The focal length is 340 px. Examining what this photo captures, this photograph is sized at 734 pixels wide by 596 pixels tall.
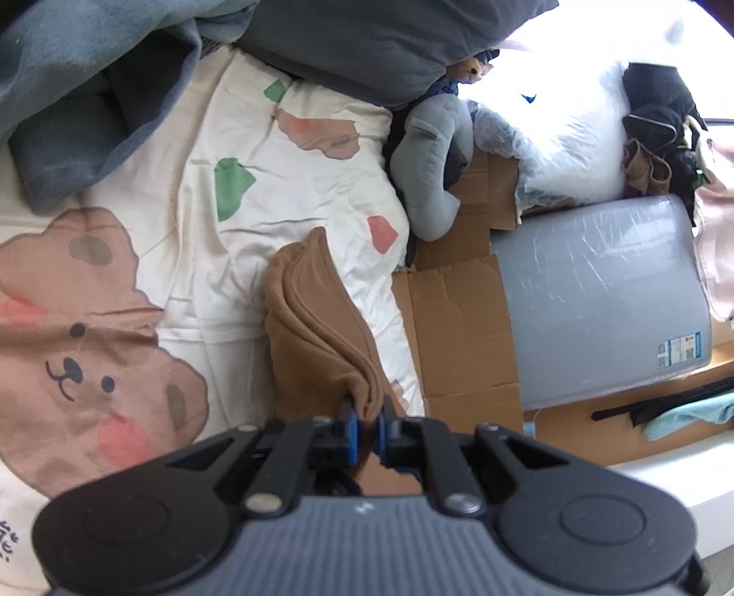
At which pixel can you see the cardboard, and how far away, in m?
(459, 317), 0.741 m

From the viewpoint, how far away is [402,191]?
0.547 m

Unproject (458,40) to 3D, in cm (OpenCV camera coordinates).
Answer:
(15.0, -44.8, 38.6)

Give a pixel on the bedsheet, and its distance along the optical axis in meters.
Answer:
(285, 193), 0.357 meters

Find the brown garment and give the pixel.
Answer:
(321, 330)

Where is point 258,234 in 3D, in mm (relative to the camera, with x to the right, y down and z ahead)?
(-107, -86, 318)

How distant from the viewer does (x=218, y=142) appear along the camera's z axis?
0.268 meters

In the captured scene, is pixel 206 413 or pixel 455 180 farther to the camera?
pixel 455 180

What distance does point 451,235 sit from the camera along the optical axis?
74.8cm

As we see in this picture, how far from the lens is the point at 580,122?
537 millimetres

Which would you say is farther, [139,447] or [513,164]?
[513,164]

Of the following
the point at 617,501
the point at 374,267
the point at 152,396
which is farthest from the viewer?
the point at 374,267

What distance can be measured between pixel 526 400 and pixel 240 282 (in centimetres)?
67.2

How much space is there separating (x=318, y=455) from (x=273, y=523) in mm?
44

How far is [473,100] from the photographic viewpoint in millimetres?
619

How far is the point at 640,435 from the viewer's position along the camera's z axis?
0.732 meters

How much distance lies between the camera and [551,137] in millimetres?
572

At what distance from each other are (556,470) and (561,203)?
0.769 m

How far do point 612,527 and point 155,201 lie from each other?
0.301 metres

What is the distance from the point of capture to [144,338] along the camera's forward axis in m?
0.193
